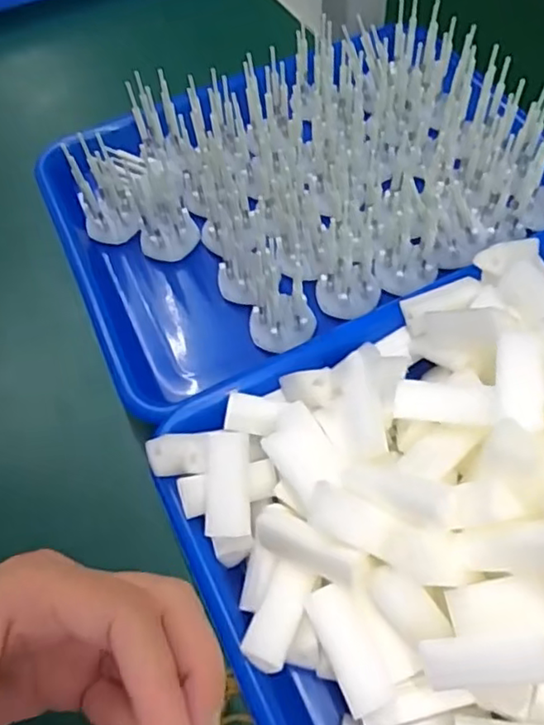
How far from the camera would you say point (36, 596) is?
0.208 m

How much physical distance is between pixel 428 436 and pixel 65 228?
0.936 feet

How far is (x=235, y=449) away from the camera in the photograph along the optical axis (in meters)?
0.292

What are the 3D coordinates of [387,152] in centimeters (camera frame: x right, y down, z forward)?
(8.1, -14.8, 42.1)

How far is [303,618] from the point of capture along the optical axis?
0.261 meters

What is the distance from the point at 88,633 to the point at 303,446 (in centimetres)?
12.1

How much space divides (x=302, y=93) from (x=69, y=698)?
0.413 m

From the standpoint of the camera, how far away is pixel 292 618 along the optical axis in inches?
10.20

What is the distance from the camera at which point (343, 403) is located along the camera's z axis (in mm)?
295

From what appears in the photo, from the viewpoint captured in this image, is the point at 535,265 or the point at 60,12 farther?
the point at 60,12

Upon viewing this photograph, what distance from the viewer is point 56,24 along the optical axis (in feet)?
1.993

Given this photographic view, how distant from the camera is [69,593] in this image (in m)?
0.205

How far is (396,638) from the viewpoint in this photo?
25.9 centimetres

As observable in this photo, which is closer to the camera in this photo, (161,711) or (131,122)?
(161,711)

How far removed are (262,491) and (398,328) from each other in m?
0.119

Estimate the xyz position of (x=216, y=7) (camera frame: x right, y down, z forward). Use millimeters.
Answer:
(-57, -363, 597)

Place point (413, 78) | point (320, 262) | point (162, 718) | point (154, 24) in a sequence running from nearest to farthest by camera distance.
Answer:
point (162, 718) → point (320, 262) → point (413, 78) → point (154, 24)

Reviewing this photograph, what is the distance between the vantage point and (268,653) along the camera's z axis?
252mm

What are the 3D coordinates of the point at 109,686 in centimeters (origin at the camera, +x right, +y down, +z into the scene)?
(-5.8, 11.5, 23.3)

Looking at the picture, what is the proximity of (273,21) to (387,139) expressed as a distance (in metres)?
0.284

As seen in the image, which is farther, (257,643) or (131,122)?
(131,122)

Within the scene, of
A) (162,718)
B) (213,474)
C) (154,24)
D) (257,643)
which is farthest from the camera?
(154,24)
